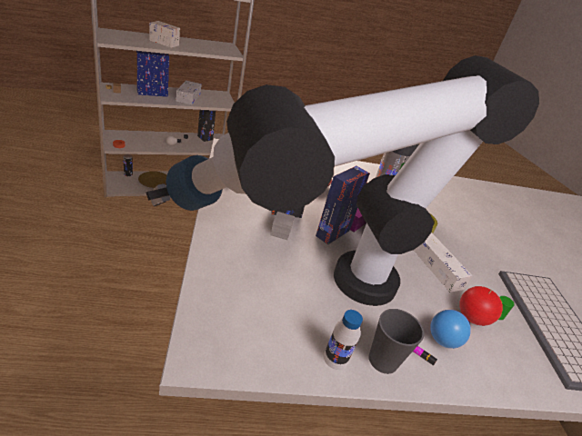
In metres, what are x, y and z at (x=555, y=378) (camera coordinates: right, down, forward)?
(0.492, 0.299, 0.796)

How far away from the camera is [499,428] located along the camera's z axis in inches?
69.70

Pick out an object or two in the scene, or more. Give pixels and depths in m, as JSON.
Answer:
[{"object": "box", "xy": [341, 203], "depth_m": 0.914}, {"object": "keyboard", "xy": [549, 323], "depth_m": 0.890}]

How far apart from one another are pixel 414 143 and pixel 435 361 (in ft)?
1.324

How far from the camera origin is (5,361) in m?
1.581

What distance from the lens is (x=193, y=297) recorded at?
779mm

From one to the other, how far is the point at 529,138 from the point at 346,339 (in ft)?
14.300

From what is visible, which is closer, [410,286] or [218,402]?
[410,286]

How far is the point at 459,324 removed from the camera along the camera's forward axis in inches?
30.08

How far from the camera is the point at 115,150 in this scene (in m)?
2.335

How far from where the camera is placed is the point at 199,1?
3368mm

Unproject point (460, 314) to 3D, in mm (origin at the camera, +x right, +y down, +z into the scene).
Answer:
(310, 177, 781)

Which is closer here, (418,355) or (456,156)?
(456,156)

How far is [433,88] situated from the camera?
0.588 metres

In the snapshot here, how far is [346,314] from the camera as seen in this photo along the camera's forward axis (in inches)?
26.40

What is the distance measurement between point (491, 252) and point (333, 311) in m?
0.518

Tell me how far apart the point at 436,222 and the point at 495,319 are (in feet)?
1.089

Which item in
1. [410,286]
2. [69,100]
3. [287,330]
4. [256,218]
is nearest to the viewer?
[287,330]
